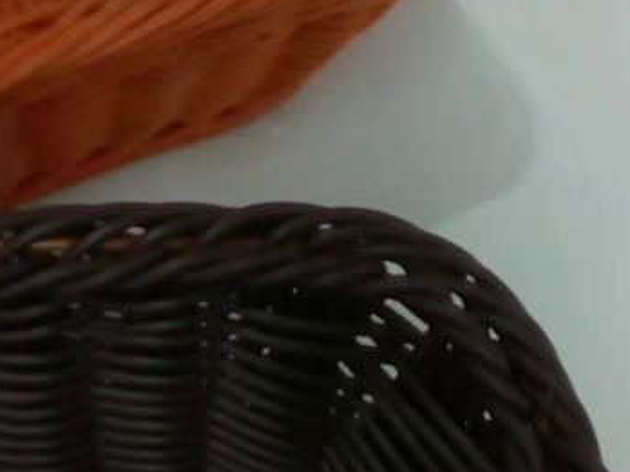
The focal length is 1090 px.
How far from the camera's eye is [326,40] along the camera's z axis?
0.900 ft

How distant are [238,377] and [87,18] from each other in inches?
3.04

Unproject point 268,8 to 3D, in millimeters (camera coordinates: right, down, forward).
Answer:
(-10, -47, 230)

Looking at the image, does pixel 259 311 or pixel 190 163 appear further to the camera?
pixel 190 163

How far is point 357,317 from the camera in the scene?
21.2cm

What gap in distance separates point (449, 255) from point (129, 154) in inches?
5.06

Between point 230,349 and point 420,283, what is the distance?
44 mm

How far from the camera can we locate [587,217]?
0.325 metres

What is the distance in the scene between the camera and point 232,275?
0.629 ft

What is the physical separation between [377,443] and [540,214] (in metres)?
0.129

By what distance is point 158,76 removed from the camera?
24.9cm

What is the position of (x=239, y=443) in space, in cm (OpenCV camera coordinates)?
(-1.6, 4.5, 23.3)

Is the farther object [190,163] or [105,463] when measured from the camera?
[190,163]

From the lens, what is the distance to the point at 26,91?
21.6 cm

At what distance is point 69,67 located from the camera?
0.215m

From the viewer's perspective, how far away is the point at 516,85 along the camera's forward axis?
0.349 metres

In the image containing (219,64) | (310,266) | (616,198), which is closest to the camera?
(310,266)

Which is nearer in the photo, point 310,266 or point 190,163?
point 310,266

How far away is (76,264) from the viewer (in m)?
0.189

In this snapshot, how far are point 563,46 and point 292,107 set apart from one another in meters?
0.095

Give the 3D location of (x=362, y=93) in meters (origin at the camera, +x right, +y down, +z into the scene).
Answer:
(0.015, -0.044, 0.338)

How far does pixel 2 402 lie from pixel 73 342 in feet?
0.066

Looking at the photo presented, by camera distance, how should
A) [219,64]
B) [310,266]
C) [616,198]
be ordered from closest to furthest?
1. [310,266]
2. [219,64]
3. [616,198]
